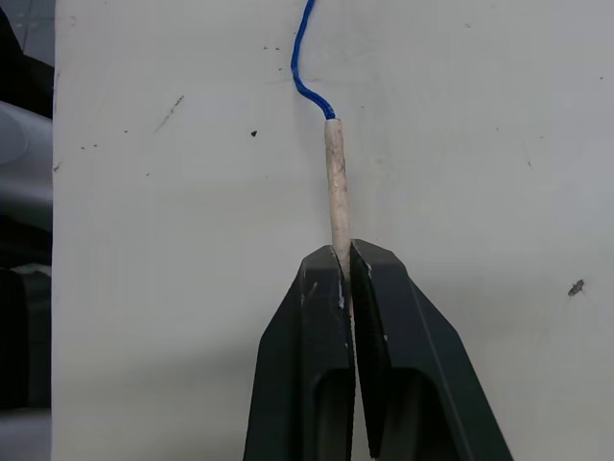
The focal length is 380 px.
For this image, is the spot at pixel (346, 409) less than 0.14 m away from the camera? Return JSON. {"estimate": true}
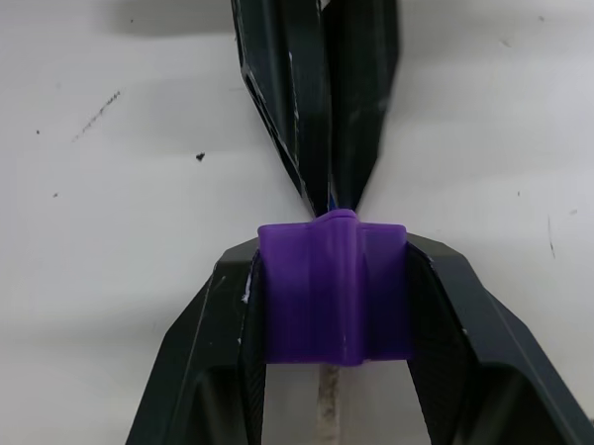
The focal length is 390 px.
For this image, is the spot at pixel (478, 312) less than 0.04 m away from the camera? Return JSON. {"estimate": false}
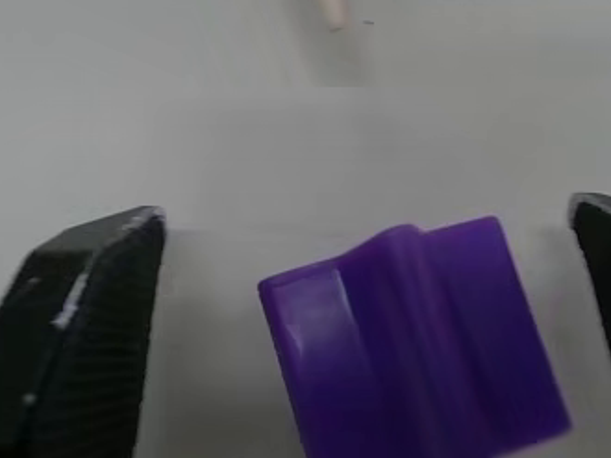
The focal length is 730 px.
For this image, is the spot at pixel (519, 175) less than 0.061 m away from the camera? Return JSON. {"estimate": false}
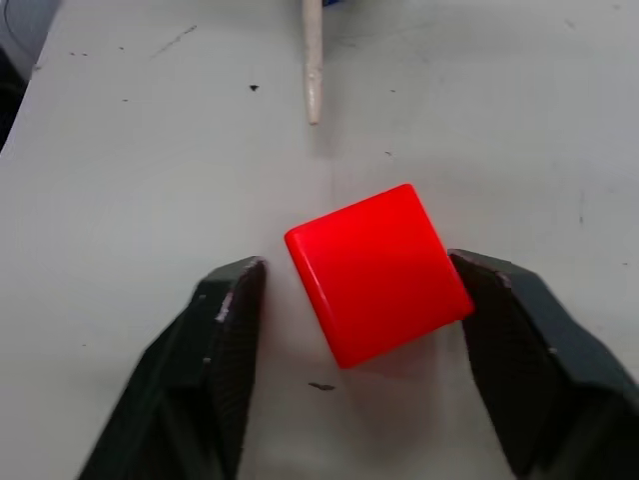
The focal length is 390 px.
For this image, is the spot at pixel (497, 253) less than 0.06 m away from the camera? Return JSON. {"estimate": false}
